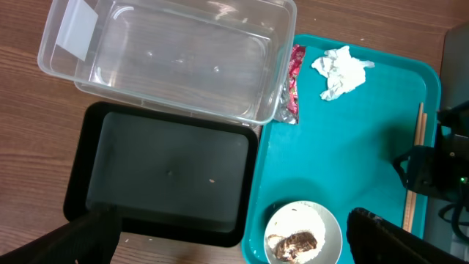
- Does the white bowl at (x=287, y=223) lie left or right of the jaws?
- Right.
- Sideways move to line up with the teal tray at (x=325, y=160), please. No need to be exact.
- Right: 6 inches.
- Give the along-axis distance from the fingertip plane to the white bowl. No need to be exact.
- Roughly 8 inches.
